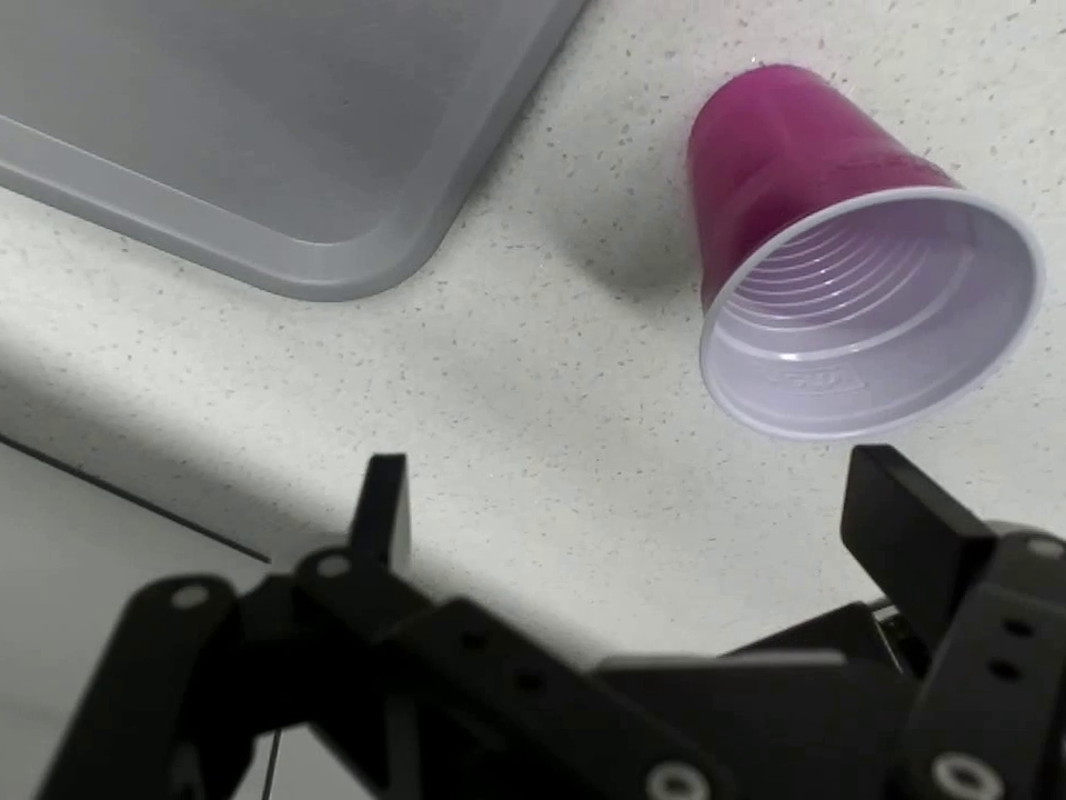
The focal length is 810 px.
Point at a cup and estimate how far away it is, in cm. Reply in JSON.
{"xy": [874, 270], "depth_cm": 27.4}
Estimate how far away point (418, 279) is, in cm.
36.4
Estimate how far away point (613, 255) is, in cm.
35.3
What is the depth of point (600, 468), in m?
0.455
